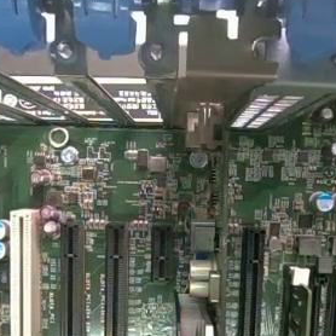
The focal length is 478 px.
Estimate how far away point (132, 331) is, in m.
0.22
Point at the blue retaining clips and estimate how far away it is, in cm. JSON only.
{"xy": [110, 23], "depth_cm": 9.3}
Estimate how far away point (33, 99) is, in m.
0.15
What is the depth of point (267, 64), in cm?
10.4
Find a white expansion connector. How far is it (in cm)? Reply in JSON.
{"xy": [21, 306], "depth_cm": 21.0}
